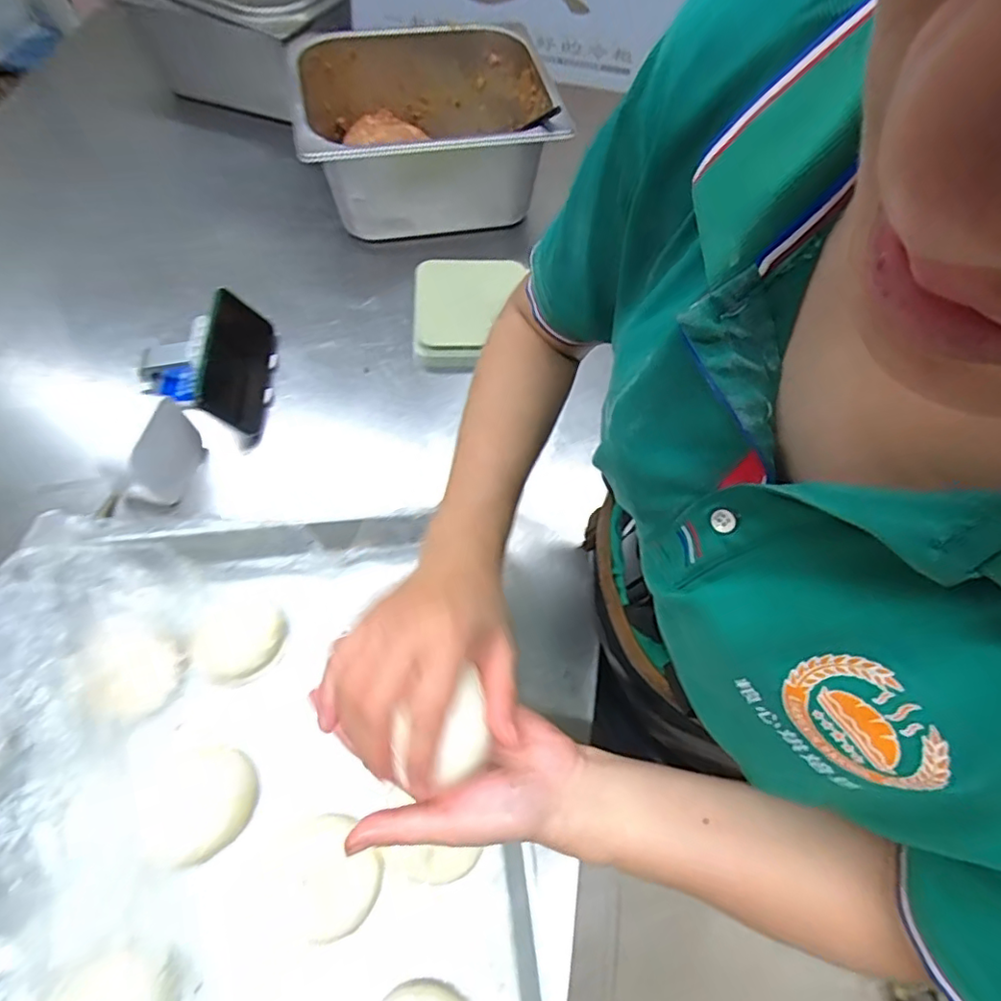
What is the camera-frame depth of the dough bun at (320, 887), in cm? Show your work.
Opposite edges: (326, 814), (326, 944)
Physical size across the view: about 10.1 cm
Size in the image = 944 - 814 = 130 px
Focal length: about 570 px
Depth = focal length * physical size / size in the image = 570 * 10.1 / 130 = 44.3 cm
